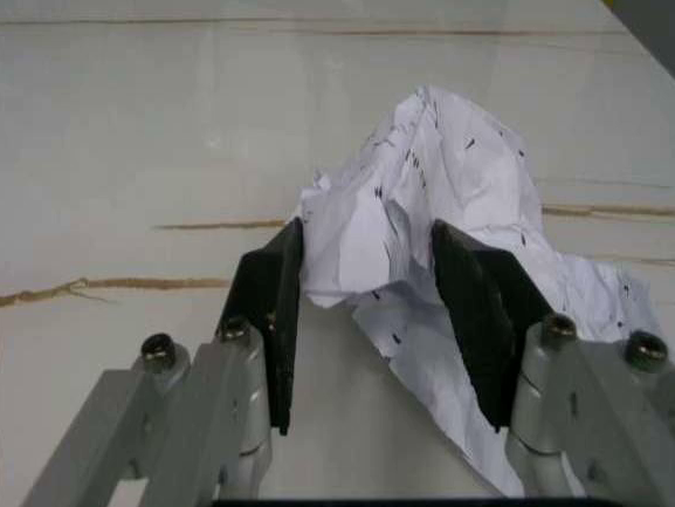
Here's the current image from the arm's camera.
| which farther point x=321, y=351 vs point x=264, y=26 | Point x=264, y=26 |
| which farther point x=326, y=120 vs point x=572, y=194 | Point x=326, y=120 |
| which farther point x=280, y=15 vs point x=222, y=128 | Point x=280, y=15 |
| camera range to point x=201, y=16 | 34.2cm |
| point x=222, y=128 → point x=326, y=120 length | 6.5cm |
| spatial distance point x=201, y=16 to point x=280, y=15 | 7.2cm |
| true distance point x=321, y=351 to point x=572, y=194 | 15.5cm |
